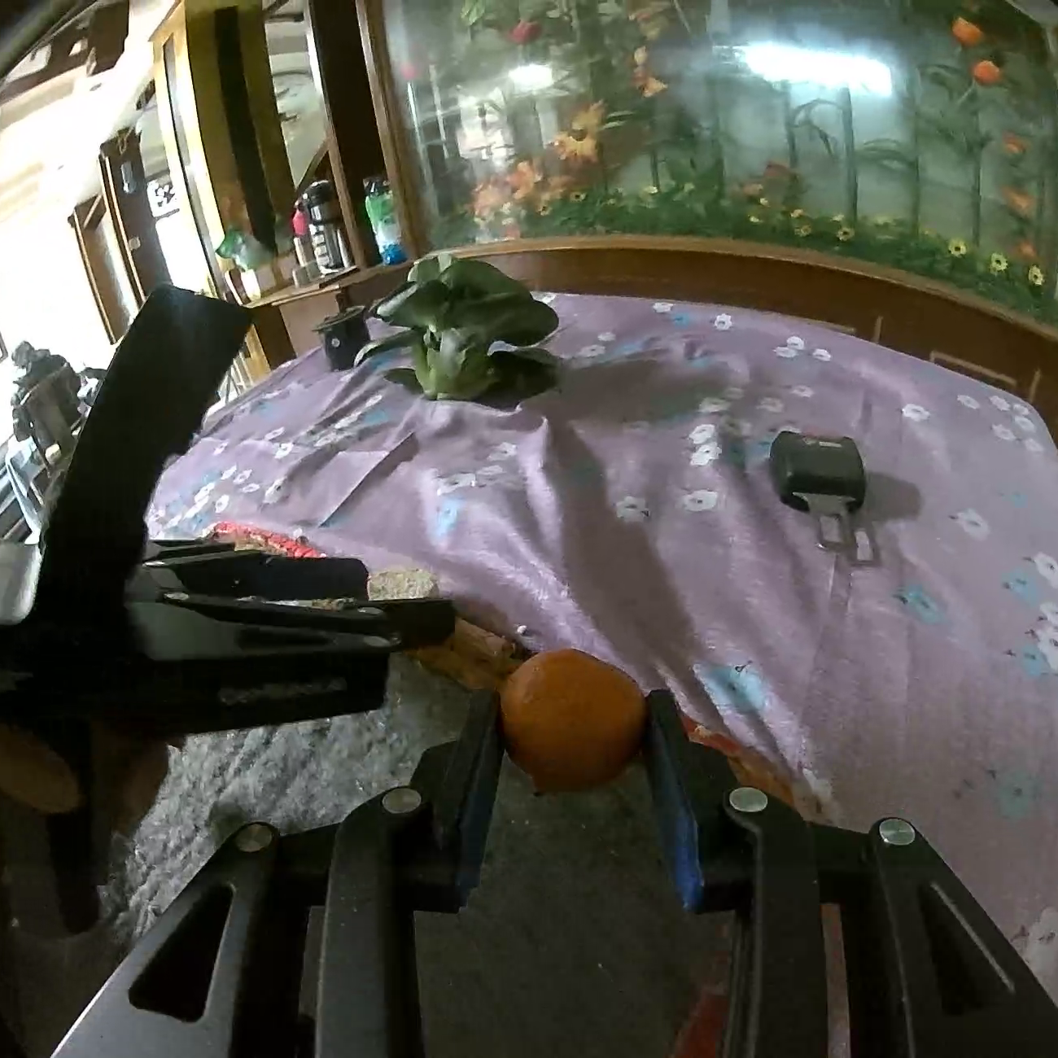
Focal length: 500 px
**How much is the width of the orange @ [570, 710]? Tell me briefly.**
That'd be about 3.2 cm.

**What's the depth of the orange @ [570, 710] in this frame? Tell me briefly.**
Maybe 10.2 cm.

